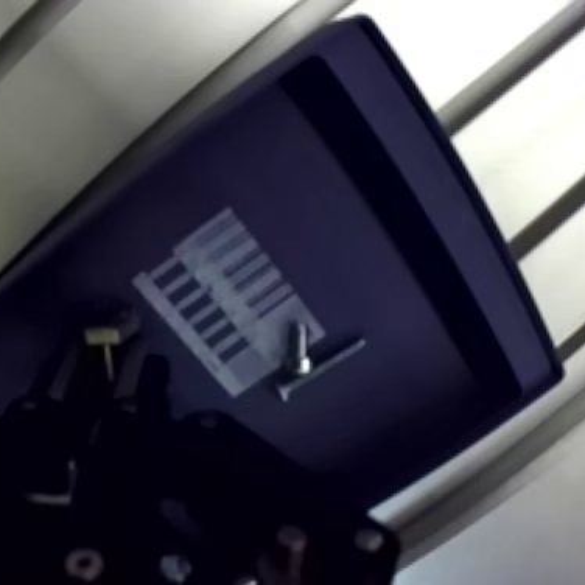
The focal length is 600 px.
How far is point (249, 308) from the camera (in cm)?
17.7
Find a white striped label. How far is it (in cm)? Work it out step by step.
Pixel: (224, 296)
Opposite edges: (183, 341), (278, 268)
Size in the image = sqrt((278 - 183)^2 + (341 - 268)^2) = 120 px
True size ≈ 3.6 cm
Distance from the camera = focal length * true size / size in the image = 600 * 3.6 / 120 = 18.0 cm
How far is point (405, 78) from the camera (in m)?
0.13
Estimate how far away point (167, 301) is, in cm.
17.5
